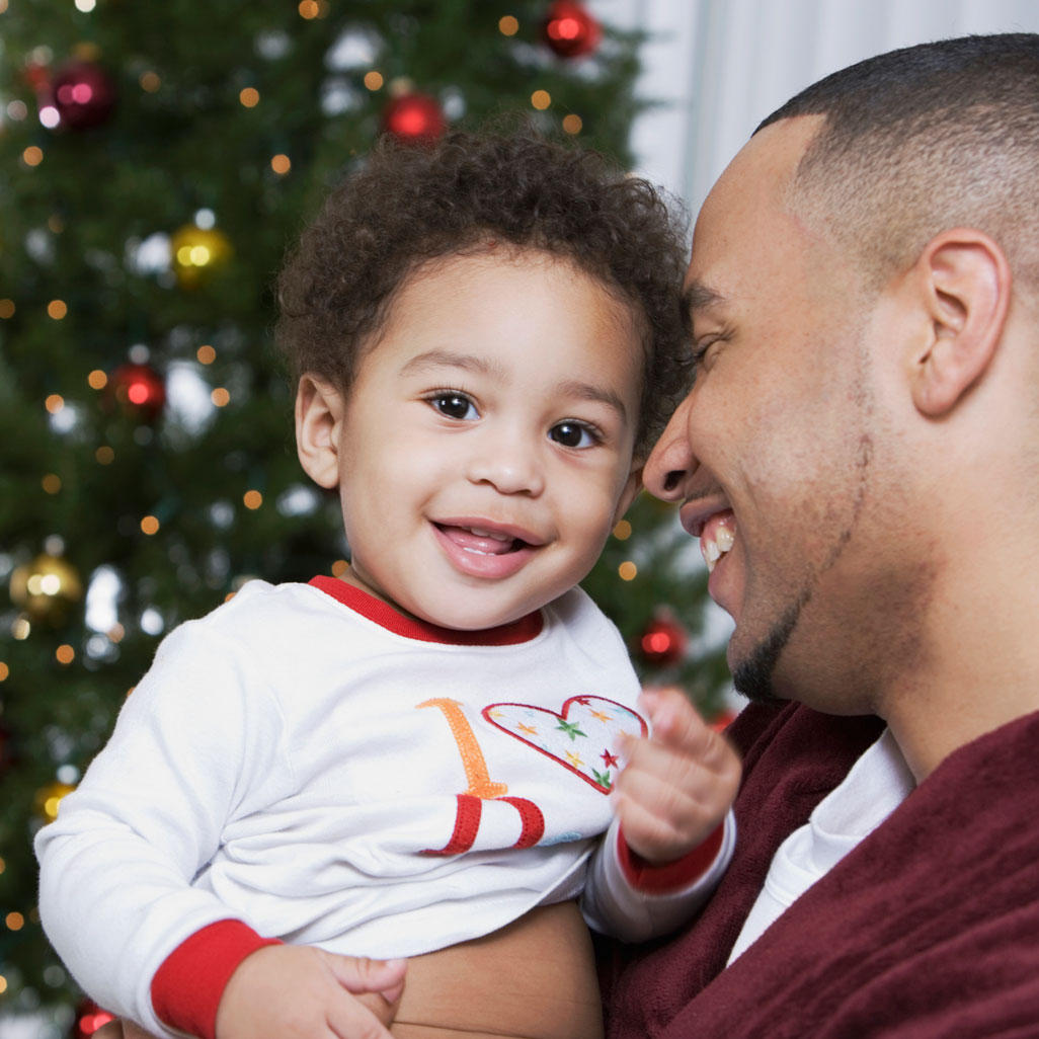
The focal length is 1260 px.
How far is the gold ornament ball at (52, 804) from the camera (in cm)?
261.1
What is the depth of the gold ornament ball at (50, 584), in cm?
271.1
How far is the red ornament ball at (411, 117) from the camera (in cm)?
261.5
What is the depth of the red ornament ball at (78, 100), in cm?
271.3
